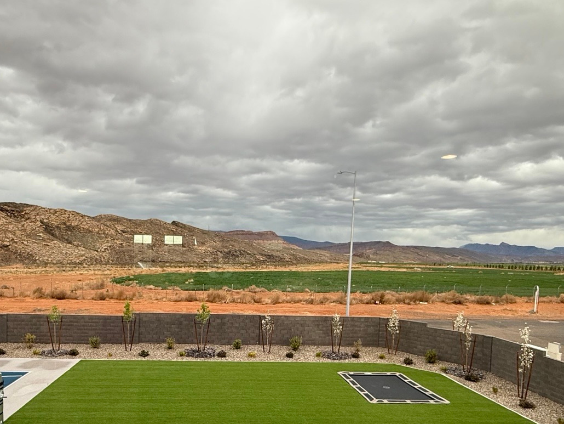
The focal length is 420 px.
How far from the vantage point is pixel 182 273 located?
7284cm

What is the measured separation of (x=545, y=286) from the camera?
65.6m

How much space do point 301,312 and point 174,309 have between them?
9935 millimetres

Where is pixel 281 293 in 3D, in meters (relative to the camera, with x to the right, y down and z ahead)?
(-0.36, 9.24, 43.68)

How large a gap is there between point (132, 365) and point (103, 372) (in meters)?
1.43

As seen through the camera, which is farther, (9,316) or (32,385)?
(9,316)

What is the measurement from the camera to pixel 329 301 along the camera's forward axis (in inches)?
1559

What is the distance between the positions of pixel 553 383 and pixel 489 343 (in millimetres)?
3209

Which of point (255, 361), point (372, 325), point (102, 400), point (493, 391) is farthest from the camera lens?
point (372, 325)

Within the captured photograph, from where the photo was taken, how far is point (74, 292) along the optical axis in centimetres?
3723

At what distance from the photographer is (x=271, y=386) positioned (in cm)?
1440

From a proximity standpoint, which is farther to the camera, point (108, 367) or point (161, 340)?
point (161, 340)

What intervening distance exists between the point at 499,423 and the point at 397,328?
30.4 feet

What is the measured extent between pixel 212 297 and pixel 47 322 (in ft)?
64.1

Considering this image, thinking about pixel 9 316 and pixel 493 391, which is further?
pixel 9 316

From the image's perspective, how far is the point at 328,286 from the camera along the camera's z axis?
53647mm

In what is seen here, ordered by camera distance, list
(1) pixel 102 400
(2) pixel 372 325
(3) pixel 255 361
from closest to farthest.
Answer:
(1) pixel 102 400, (3) pixel 255 361, (2) pixel 372 325

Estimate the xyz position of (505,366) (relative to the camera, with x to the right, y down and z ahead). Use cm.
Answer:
(861, 626, 1653)

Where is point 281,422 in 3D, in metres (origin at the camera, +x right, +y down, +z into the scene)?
(-0.06, 6.09, 11.09)

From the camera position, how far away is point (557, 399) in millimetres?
14154

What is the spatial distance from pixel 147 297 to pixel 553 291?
49.1 meters

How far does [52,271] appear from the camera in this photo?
65690mm

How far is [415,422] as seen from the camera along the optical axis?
11746mm
